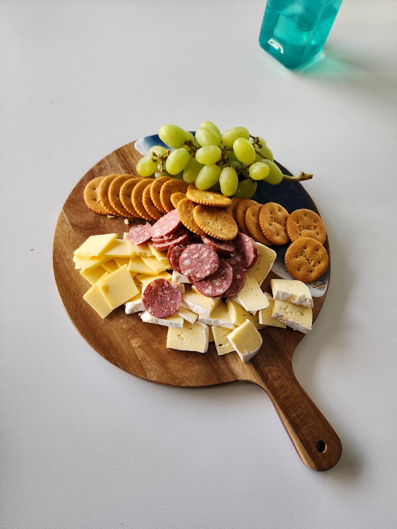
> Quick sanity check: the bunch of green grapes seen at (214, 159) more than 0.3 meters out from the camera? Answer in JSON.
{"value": true}
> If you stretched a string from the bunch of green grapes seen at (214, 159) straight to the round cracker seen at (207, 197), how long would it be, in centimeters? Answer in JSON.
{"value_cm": 4.2}
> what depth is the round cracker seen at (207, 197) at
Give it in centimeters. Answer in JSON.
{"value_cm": 65.5}
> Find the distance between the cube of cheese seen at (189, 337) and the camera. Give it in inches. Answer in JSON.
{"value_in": 24.4}
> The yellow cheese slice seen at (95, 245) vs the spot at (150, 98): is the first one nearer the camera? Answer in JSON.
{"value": true}
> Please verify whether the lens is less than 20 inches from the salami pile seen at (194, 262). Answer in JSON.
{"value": false}
